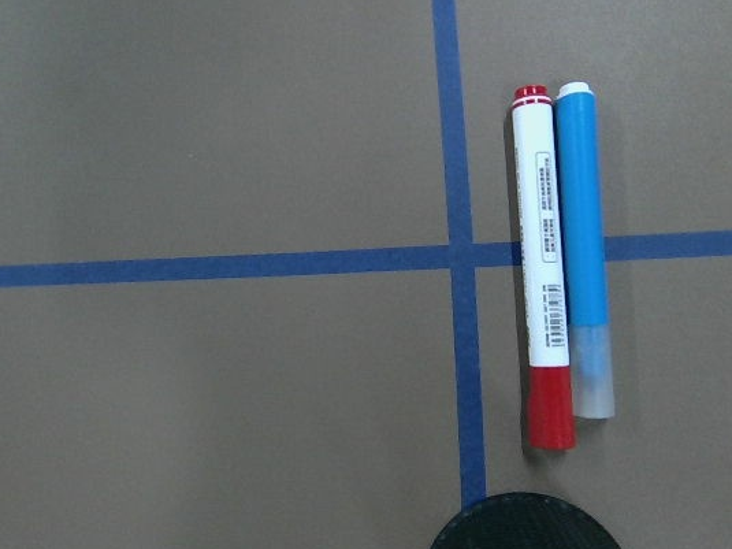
[INFO] pixel (524, 226) distance from viewpoint: 25.5 cm
[INFO] depth to pixel (319, 315): 27.2 cm
[INFO] estimated depth of pixel (137, 273): 28.3 cm
[INFO] pixel (453, 412) depth (from camera): 26.2 cm
[INFO] lens-to-pixel (583, 381) distance: 24.8 cm
[INFO] lens-to-pixel (661, 466) distance: 25.1 cm
